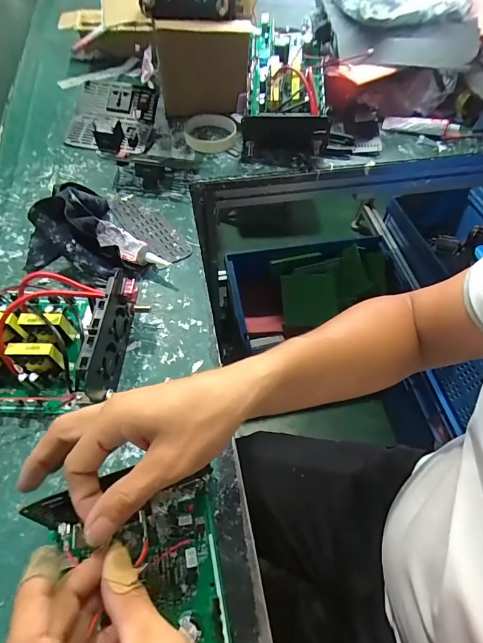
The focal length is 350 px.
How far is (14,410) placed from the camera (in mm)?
333

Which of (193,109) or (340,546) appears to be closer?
(340,546)

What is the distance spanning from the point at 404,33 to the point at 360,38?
2.81 inches

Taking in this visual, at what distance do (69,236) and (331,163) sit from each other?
40.9 cm

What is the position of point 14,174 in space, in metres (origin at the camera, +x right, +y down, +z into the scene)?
(-0.335, -0.217, 0.519)

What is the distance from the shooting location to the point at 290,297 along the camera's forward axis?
105.3cm

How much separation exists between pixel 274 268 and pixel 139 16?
689mm

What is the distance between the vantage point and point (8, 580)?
0.269 m

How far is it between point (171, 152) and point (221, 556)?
1.799 ft

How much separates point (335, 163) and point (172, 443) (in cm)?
52.2

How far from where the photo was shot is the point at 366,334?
12.30 inches

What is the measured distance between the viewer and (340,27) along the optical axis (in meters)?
0.603

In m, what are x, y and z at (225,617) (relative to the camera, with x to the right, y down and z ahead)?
(-0.012, 0.221, 0.262)

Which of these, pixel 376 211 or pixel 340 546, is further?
pixel 376 211

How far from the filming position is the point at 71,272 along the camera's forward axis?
0.432m

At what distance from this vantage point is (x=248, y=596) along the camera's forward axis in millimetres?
273

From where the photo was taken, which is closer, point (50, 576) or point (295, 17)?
point (50, 576)

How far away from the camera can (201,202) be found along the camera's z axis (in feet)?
1.884

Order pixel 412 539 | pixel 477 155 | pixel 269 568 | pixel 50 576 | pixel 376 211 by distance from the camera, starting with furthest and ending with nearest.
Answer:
pixel 376 211, pixel 477 155, pixel 269 568, pixel 412 539, pixel 50 576

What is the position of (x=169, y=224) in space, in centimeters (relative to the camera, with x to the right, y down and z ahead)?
(-9.8, -13.1, 47.8)

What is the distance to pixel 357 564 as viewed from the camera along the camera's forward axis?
0.415 m

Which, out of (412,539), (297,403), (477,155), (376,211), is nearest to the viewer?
(297,403)

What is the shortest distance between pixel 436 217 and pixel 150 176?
1.284m
